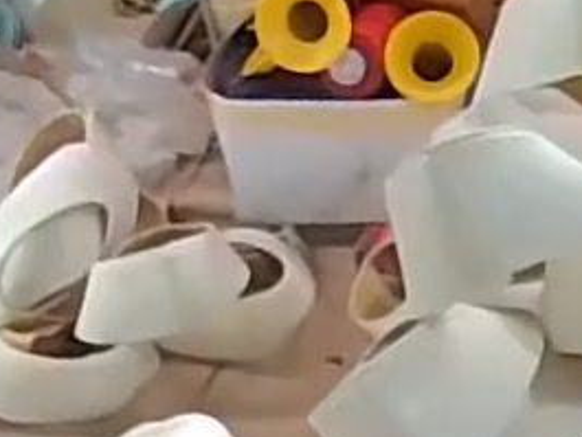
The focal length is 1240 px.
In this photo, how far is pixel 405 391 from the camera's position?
50.8 cm

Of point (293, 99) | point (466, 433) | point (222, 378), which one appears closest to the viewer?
point (466, 433)

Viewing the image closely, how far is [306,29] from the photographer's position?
82.3 cm

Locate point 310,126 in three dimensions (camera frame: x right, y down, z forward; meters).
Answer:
(0.014, -0.064, 0.864)

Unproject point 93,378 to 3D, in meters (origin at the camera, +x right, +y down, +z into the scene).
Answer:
(-0.112, 0.091, 0.733)

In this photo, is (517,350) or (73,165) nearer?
(517,350)

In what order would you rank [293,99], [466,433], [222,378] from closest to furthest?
[466,433] → [222,378] → [293,99]

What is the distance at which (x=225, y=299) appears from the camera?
756 millimetres

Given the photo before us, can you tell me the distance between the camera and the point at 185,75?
94.2 centimetres

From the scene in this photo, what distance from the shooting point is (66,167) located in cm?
80.6

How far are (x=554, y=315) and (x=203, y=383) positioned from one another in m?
0.28

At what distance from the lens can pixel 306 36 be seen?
2.705 feet

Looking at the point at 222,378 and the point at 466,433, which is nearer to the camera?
the point at 466,433

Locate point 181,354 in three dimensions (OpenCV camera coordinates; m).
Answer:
(-0.067, 0.084, 0.789)

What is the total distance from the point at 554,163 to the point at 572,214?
0.02 m

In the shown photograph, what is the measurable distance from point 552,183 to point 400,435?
0.12 metres

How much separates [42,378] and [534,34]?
34.4 cm

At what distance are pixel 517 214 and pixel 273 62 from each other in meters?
0.37

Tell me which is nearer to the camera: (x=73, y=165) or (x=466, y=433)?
(x=466, y=433)

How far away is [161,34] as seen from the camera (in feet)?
3.45

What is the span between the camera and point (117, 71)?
3.006ft

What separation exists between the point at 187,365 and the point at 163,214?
0.16m

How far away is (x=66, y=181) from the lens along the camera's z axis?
79.6cm
